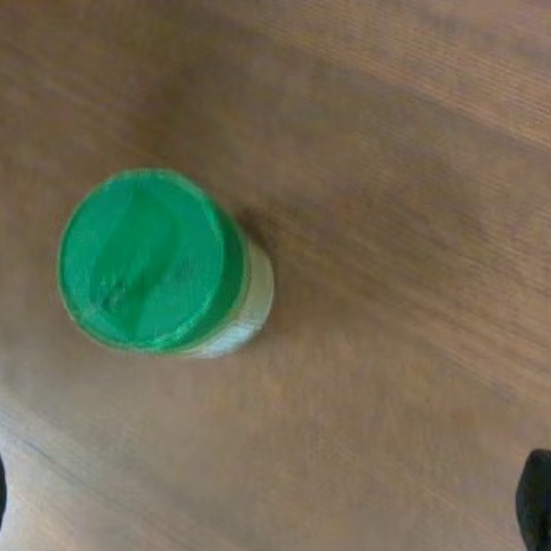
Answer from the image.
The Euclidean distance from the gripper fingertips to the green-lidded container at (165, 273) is 3.9in.
